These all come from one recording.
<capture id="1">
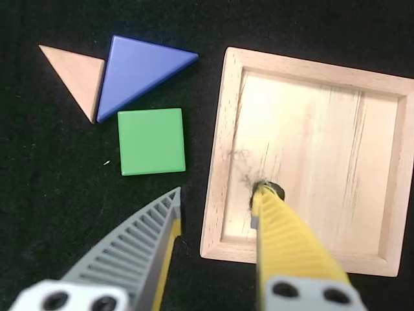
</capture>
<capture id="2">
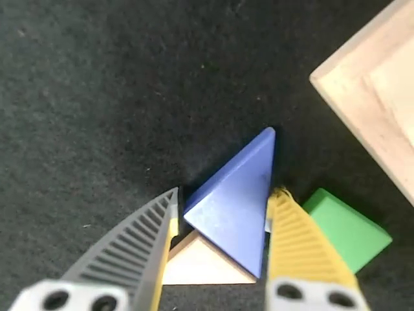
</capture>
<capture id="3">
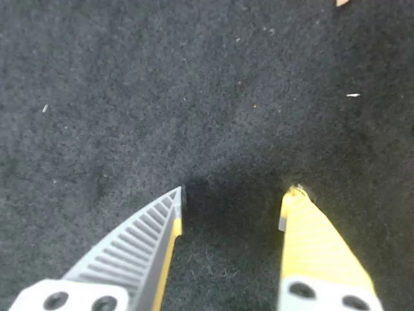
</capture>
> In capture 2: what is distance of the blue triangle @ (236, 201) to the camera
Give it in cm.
11.0 cm
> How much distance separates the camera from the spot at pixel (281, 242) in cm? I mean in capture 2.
9.4 cm
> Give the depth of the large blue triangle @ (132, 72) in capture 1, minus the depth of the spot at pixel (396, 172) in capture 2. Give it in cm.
5.7 cm
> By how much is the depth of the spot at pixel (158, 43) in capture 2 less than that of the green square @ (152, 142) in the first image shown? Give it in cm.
7.0 cm
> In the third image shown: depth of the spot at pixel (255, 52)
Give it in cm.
11.3 cm
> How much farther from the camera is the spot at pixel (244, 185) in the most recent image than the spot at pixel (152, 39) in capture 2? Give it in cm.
3.7 cm
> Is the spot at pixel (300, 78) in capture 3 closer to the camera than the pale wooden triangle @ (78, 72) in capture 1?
yes
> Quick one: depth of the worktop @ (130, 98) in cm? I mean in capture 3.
11.8 cm
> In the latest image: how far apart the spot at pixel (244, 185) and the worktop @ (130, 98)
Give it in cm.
6.0 cm
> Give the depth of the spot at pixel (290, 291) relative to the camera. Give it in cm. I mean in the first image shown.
8.1 cm
